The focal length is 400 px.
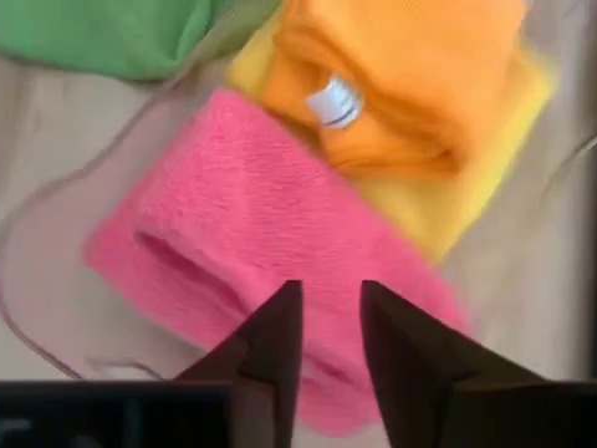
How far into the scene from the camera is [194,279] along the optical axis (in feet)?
0.530

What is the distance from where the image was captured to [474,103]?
0.594 feet

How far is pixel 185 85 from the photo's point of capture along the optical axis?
24.5 centimetres

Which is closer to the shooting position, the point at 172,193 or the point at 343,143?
the point at 172,193

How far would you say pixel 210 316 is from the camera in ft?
0.545

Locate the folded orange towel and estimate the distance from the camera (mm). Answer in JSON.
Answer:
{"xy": [403, 69], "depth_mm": 177}

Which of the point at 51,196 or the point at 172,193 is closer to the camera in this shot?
the point at 172,193

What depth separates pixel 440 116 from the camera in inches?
6.88

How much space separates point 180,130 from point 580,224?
0.298 m

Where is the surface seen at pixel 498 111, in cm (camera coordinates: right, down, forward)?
(9.3, -5.3, 18.8)

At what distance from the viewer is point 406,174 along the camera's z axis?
0.187 meters

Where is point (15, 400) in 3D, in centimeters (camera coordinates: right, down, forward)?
(-2.4, 1.5, 3.4)

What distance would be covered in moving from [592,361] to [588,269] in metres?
0.068

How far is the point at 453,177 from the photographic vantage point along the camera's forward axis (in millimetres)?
187

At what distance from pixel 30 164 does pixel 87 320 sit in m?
0.092

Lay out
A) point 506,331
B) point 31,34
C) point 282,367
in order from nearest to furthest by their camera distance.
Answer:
point 282,367 < point 31,34 < point 506,331

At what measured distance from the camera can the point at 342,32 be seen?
16.9 centimetres

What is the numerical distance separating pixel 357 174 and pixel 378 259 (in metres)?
0.039

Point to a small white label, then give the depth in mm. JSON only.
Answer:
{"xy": [335, 102], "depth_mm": 170}
